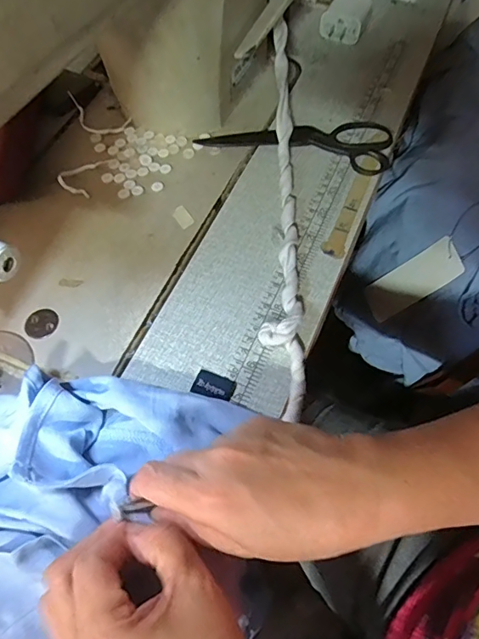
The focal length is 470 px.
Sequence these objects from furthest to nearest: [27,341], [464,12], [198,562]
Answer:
[464,12]
[27,341]
[198,562]

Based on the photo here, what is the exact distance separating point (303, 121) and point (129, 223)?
194 mm

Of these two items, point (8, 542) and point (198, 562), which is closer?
point (198, 562)

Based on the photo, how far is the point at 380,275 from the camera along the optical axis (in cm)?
57.2

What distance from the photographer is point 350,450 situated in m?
0.247

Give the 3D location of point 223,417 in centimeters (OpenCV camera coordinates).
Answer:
(-1.0, 6.3, 30.1)

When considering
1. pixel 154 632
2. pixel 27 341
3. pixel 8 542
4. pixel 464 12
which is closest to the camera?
pixel 154 632

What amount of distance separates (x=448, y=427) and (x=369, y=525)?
0.255 ft

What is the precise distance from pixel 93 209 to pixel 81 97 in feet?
0.452

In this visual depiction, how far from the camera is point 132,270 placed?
1.216ft

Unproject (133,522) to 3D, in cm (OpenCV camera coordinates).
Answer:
(-5.7, 11.0, 25.6)

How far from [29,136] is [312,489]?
0.394m

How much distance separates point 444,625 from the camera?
0.333 metres

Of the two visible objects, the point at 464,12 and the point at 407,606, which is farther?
the point at 464,12

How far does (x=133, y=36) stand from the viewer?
35.6cm

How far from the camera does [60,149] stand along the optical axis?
1.423ft

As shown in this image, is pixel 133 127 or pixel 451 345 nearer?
pixel 133 127

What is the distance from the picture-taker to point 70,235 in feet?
1.270

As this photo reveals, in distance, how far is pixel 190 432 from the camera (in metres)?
0.293

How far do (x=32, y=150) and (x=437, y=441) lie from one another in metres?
0.402

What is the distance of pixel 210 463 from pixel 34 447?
11.1 centimetres

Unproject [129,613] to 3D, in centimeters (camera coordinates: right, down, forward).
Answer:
(-4.8, 12.9, 20.6)

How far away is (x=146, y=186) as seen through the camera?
1.350ft
